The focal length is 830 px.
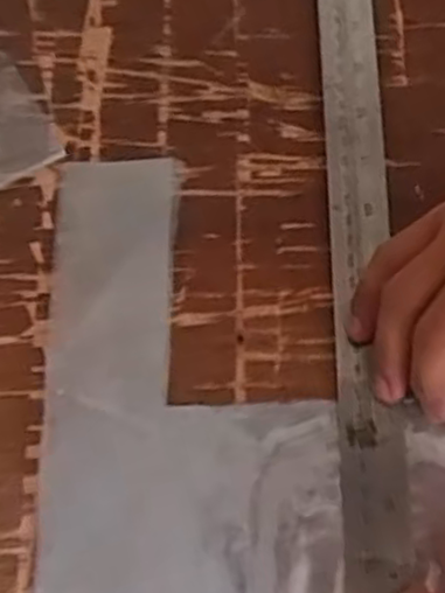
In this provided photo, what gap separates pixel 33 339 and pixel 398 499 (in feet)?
0.550

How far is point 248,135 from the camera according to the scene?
0.399 metres

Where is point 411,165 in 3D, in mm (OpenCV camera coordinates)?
(90, -63, 389)

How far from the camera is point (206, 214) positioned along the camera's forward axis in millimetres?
384

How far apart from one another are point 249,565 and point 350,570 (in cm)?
3.9

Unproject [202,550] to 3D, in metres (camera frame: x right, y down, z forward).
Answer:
(-0.007, 0.099, 0.333)

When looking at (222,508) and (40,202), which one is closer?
(222,508)

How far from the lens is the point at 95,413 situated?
35.2 centimetres

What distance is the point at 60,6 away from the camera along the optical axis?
0.432 m

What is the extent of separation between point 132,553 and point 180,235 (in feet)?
0.451

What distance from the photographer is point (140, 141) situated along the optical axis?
40.0 centimetres

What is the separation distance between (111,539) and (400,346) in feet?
0.448

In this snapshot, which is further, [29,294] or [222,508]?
[29,294]

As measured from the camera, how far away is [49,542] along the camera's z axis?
0.338 m

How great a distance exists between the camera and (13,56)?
423mm

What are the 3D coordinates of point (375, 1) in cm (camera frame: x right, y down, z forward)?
(8.0, -15.4, 42.3)

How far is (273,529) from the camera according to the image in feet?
1.091

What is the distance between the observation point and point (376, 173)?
37.9 cm

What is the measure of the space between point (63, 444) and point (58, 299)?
2.52 inches

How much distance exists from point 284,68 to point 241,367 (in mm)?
156
